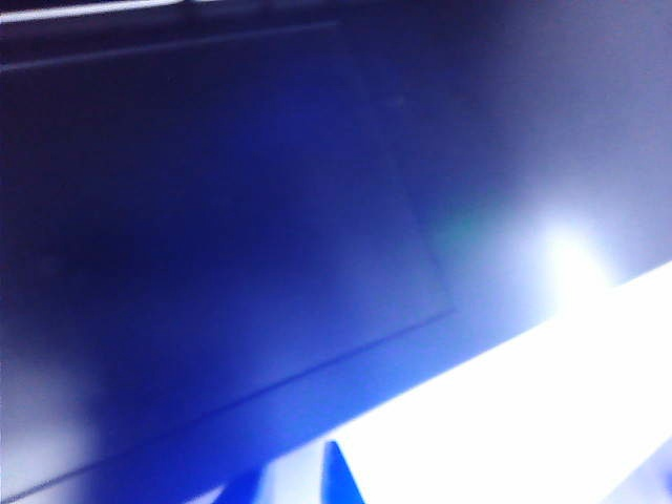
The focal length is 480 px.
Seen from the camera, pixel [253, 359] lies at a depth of 3in.
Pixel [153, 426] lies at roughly 3in from the camera.
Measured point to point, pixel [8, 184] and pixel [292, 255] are 2in apart.
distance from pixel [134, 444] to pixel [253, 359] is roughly 1in
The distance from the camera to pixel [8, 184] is 3in.
